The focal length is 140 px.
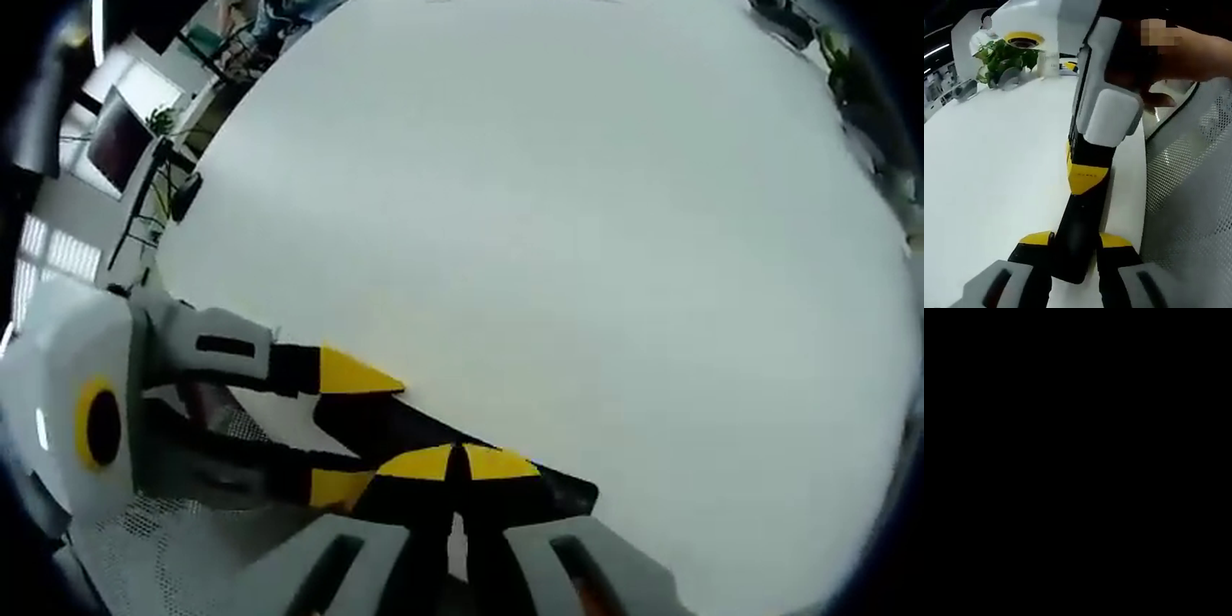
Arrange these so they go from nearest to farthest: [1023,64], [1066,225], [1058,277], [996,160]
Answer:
[1058,277], [1066,225], [996,160], [1023,64]

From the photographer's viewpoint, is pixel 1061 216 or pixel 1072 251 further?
pixel 1061 216

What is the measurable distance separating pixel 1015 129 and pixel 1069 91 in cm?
21.7

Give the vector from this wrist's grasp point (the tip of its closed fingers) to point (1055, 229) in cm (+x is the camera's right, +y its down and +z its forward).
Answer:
(-1.8, 1.6, 0.0)

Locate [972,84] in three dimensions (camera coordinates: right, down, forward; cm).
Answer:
(-51.6, -35.7, 45.3)

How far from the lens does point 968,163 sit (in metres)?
0.181

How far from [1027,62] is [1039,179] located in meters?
0.585

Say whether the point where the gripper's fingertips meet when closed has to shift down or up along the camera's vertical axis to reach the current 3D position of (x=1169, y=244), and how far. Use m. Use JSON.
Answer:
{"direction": "down", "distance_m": 0.028}

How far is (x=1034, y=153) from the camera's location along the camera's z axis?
0.637 ft

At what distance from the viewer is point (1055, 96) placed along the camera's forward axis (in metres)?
0.345

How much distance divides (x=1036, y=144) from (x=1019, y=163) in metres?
0.044

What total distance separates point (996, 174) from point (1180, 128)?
0.272 meters

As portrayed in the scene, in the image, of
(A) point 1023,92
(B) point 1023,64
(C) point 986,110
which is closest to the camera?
(C) point 986,110

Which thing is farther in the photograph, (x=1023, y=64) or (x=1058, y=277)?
(x=1023, y=64)

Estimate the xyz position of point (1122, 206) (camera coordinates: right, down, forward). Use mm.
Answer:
(50, 58, 138)

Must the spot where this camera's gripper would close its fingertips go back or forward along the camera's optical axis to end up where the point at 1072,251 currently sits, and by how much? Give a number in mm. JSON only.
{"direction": "back", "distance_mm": 32}

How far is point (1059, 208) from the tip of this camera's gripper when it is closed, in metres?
0.023

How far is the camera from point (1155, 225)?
118 mm

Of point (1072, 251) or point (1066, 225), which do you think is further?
point (1066, 225)

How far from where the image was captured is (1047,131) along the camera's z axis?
0.760ft

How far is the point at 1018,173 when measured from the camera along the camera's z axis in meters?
0.169

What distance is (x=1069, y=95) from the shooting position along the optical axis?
0.349 metres

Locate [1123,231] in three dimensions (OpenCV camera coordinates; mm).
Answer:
(48, 79, 118)

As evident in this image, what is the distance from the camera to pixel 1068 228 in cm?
11.2

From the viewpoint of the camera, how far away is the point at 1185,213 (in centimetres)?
9.4

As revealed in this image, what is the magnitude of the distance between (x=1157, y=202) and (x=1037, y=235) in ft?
0.448

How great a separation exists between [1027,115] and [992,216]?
0.715ft
